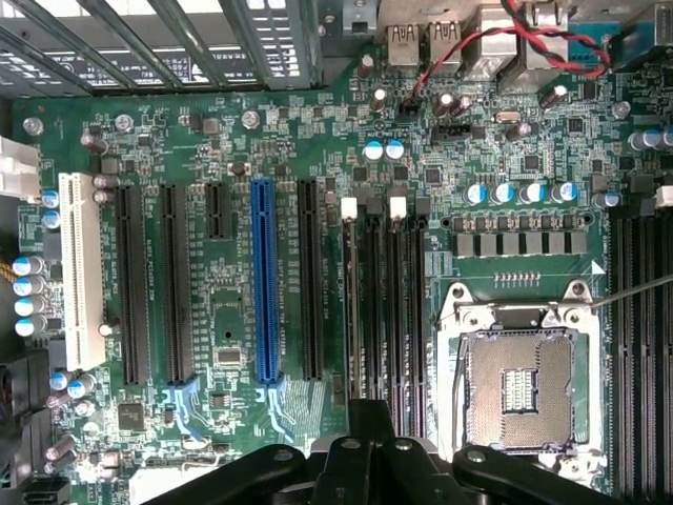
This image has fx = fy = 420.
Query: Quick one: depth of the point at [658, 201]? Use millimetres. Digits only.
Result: 175
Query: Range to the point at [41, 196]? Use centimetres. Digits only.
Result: 19.1
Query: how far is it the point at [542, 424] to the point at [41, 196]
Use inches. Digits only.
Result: 10.1
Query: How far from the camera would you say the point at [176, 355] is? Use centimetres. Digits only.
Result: 18.7
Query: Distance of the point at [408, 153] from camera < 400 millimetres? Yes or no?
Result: Yes.
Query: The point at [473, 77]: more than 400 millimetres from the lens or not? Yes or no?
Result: No.
